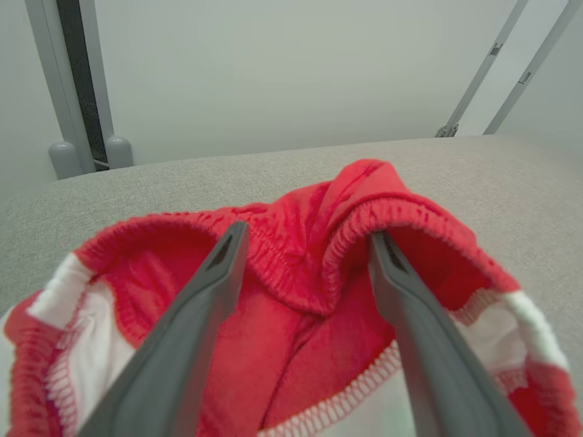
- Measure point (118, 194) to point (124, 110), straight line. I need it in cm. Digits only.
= 29.1
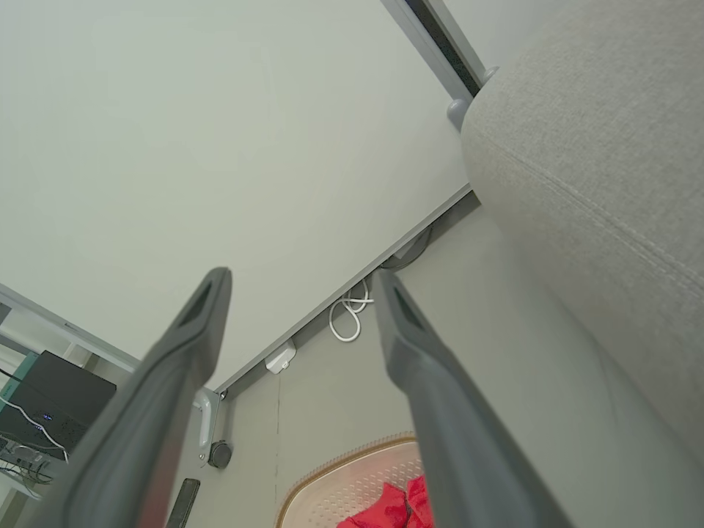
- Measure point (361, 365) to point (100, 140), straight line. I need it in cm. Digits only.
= 67.8
